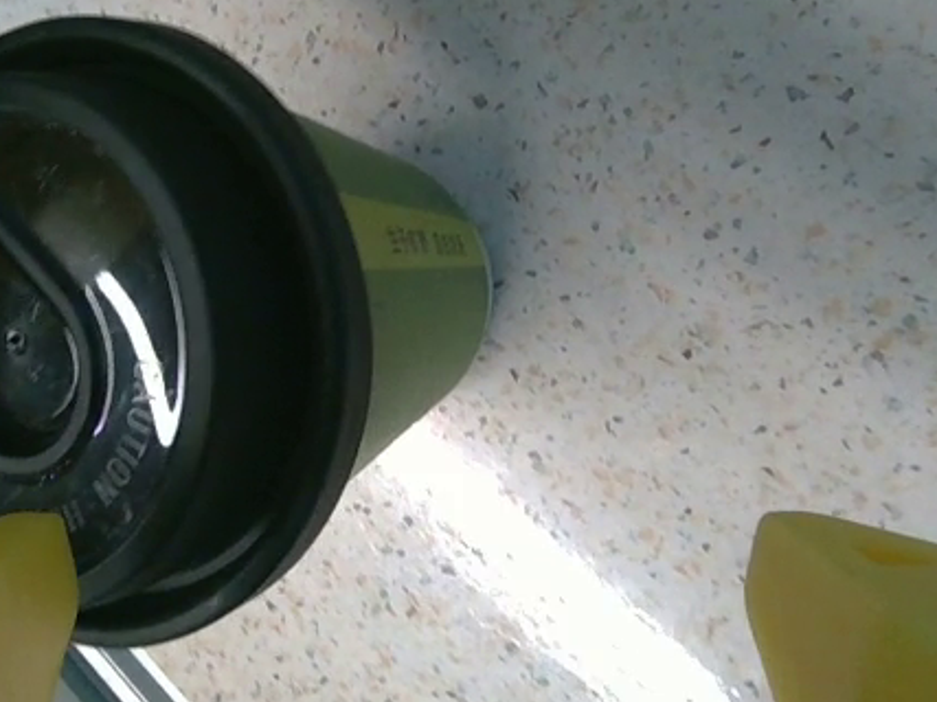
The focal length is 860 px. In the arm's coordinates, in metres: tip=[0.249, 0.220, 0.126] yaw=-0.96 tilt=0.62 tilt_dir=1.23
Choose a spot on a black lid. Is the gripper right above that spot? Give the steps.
Black lid: at (82, 266)
Going straight down, the gripper lands at: (597, 397)
Offset right in the image ~ -0.041 m
Offset up in the image ~ 0.032 m
Image right, in the arm's axes = (cos(yaw), sin(yaw)) = (cos(-0.96), sin(-0.96)) = (0.574, -0.819)
Image up, in the arm's axes = (-sin(yaw), cos(yaw)) = (0.819, 0.574)
Move = offset right * image right + offset up * image up = -0.041 * (0.574, -0.819) + 0.032 * (0.819, 0.574) = (0.003, 0.052) m
New position = tip + move = (0.249, 0.220) + (0.003, 0.052) = (0.252, 0.272) m
Distance to move = sqrt(0.003**2 + 0.052**2) = 0.052 m
Lined up (within 0.02 m)? 0.052 >= 0.02, so no
